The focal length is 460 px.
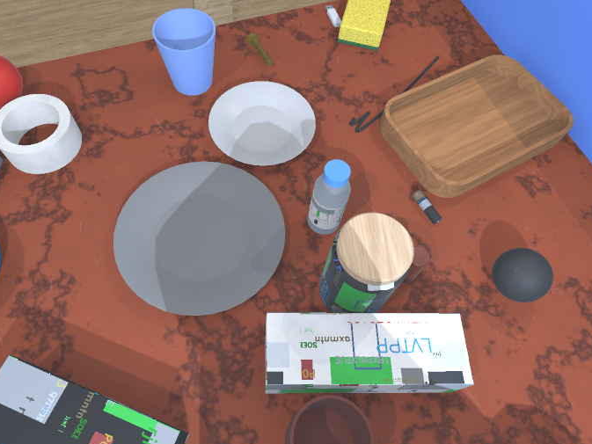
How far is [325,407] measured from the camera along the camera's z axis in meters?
0.51

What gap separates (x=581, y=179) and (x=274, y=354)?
1.747 ft

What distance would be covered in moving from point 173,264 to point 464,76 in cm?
54.5

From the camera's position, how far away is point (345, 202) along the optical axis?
555 mm

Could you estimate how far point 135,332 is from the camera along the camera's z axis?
540mm

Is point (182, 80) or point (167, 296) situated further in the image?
point (182, 80)

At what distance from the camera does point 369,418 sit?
1.701 feet

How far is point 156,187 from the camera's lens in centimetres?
61.6

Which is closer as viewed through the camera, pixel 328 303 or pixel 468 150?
pixel 328 303

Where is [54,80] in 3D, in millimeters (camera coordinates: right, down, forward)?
(-383, -225, 706)

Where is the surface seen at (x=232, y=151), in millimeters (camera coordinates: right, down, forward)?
(-91, -101, 649)

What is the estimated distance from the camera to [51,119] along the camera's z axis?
658 mm

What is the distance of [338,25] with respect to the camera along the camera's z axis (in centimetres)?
80.2

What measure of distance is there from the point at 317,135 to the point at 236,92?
0.14 metres

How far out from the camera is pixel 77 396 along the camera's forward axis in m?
0.44

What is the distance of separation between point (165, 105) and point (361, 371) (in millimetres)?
485
